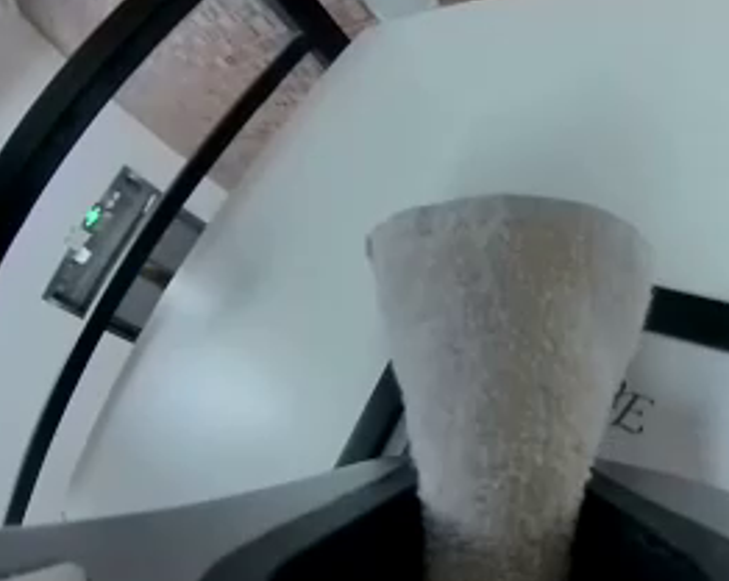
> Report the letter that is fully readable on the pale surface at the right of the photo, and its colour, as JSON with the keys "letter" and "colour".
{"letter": "E", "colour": "black"}
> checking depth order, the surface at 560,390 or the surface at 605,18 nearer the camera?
surface at 560,390
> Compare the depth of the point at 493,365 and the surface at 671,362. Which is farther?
surface at 671,362
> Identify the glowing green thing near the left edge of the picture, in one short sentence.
It looks like a lit green sign, probably an emergency exit sign, above a doorway.
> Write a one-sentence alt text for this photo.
A tilted wrist-camera view of a rough, greyish-beige object that widens toward the top, in front of a smooth white surface.
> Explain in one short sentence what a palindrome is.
A palindrome is a word or phrase that reads the same forwards and backwards, such as "level".
